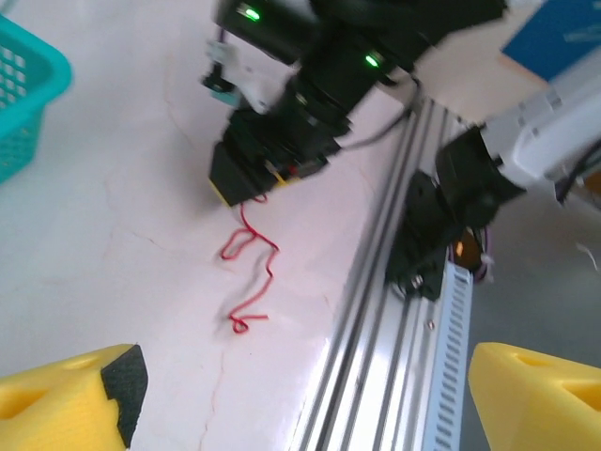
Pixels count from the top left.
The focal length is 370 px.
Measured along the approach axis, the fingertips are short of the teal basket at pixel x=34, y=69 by 24.3 cm.
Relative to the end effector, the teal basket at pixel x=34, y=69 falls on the left.
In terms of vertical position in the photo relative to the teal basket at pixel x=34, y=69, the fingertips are further down.
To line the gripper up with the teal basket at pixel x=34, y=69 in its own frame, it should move 21.4 cm left and 5.7 cm up.
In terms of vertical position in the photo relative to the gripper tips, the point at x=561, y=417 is further down.
